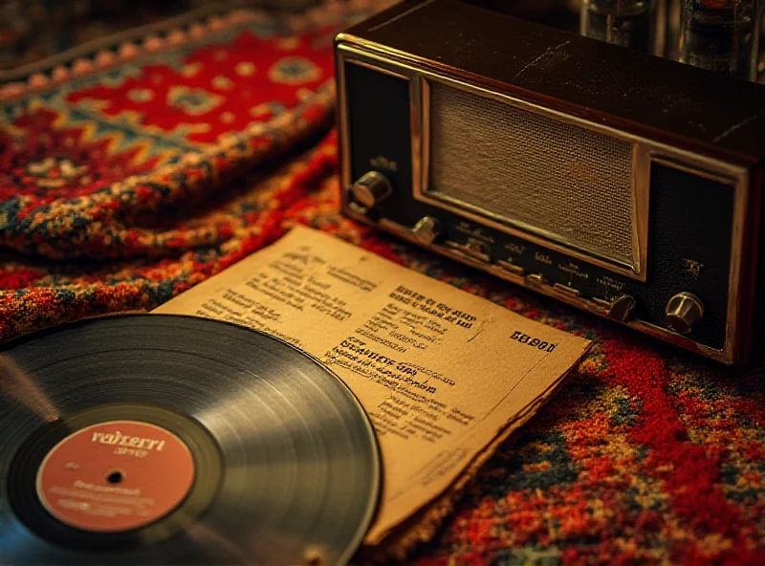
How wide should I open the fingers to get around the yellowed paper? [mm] 235 millimetres.
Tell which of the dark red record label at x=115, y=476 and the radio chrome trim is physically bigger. The radio chrome trim.
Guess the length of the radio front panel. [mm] 318 millimetres.
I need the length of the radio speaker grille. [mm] 163 millimetres.
